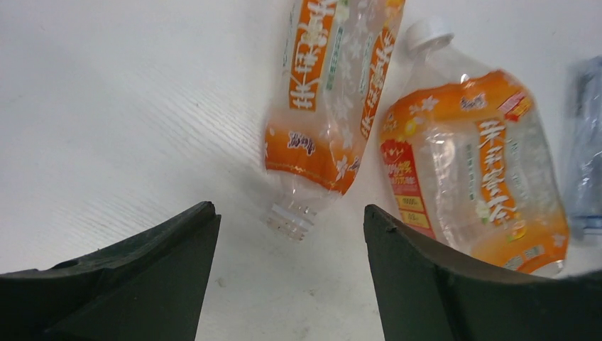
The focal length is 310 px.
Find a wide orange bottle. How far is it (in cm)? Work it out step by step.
Pixel: (471, 185)
Opposite edges: (385, 173), (543, 134)
Apparent span = √((543 - 385)² + (173 - 134)²) = 163 px
Real span ≈ 11.1 cm
Distance = focal length × real span / apparent span = 310 × 11.1 / 163 = 21.1 cm
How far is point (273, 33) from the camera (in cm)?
22.7
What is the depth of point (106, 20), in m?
0.200
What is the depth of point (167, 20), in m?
0.209
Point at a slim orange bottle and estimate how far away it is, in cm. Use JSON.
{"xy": [330, 93], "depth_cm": 18.9}
